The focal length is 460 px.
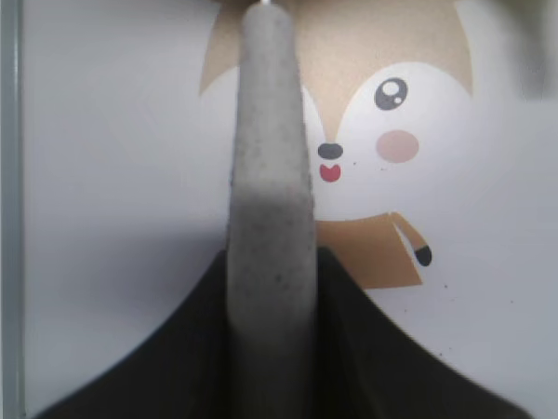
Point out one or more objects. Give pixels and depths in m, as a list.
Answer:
- deer cartoon [362,162]: 0.151 m

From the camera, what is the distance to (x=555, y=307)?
0.493ft

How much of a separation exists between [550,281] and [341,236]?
0.223 ft

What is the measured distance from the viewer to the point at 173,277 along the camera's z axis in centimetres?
16.2

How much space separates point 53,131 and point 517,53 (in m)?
0.157

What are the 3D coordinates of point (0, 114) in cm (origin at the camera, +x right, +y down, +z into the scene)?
(-10.1, -3.5, 16.7)

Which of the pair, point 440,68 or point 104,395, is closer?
point 104,395

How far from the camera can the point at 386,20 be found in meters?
0.146

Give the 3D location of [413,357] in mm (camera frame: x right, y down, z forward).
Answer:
(21, 23, 73)

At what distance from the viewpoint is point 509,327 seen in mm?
152

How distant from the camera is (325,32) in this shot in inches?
5.84

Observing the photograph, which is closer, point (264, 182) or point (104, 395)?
point (104, 395)

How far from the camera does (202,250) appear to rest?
0.160 m

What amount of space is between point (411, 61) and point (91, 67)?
0.108 metres

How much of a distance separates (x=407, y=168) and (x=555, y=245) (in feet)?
0.173

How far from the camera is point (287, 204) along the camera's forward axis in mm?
93

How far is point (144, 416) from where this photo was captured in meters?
0.058
